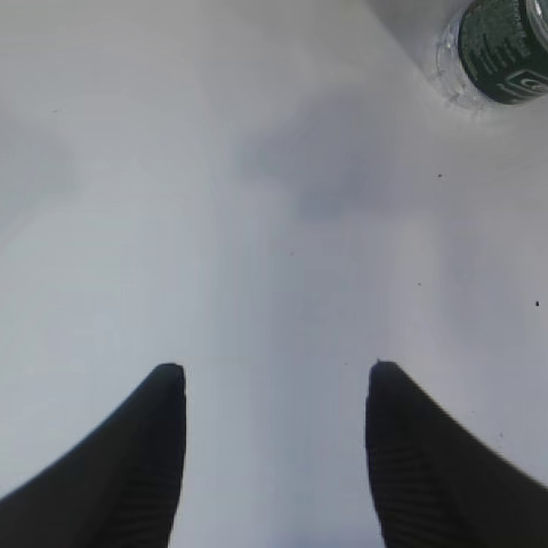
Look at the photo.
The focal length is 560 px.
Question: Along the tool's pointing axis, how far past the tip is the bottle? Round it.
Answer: 17 cm.

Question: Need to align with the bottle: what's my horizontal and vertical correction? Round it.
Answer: 10 cm right, 7 cm up.

